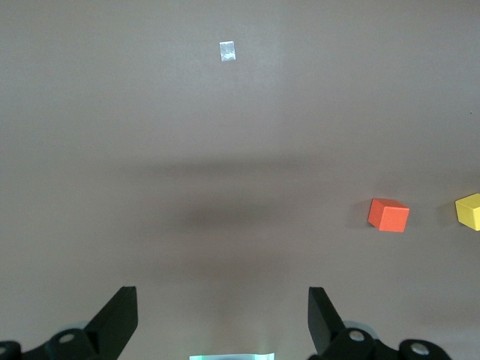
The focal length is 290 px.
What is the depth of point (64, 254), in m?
0.573
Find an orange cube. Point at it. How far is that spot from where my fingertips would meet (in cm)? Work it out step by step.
Where the fingertips would meet: pixel (224, 293), depth ≈ 16.4 cm
Orange cube: pixel (388, 215), depth ≈ 53.8 cm
Forward = object depth - fingertip depth = 53.8 - 16.4 = 37.4 cm
Right of the fingertips ≈ 28.3 cm
Down from the fingertips ≈ -0.2 cm
Distance = √(forward² + right² + down²) = √(37.4² + 28.3² + (-0.2)²) = 46.9 cm
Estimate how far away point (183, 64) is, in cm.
49.0
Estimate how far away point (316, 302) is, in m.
0.134
